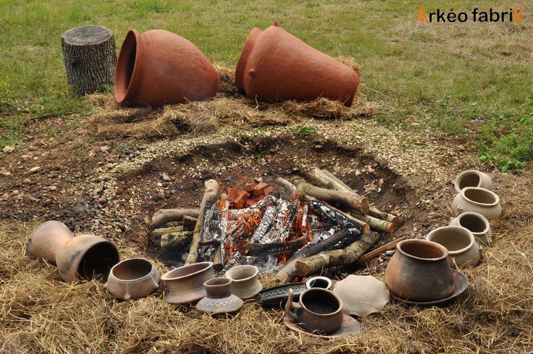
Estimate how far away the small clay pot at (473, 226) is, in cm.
373.4
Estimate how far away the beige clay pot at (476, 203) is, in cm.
388.5
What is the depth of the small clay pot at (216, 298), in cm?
301.8
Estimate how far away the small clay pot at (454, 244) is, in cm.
353.3
